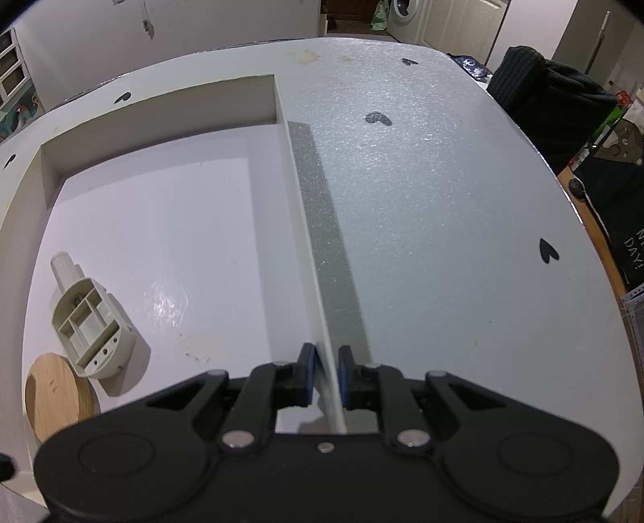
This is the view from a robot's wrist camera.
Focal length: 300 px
How far is the box @ x=284, y=225 from me, looking through this camera (centimetres)? No need to be exact. Tell me briefly.
21 cm or so.
What's the range from the camera to the holder @ x=87, y=322 (centimetres)? No need to be exact. Answer in a sentence.
It's about 15 cm away.
Need depth of point x=289, y=283 from the camera. (Unit: centimetres) No need to be exact. Answer in a sentence.
The camera is 19 cm from point x=289, y=283.
Estimate depth: point x=232, y=285. (Unit: centimetres) No need to be exact. Tell me briefly.
Somewhere near 19 cm.
Not the pixel distance, the real one: how far is the box @ x=284, y=225 from the holder @ x=87, y=322 (centimetres)? No need to be exact. Answer in a sentence.
I'd say 16 cm.
the depth at point x=502, y=52 (centimetres)? No need to be exact. Tell me briefly.
Estimated at 109 cm.
Range to point x=488, y=329 (centimetres)? No need to be exact. Answer in a sentence.
Its depth is about 19 cm.
Depth-wise, which is further back, point x=146, y=93 or point x=110, y=116? Tell me briefly.
Looks like point x=146, y=93.
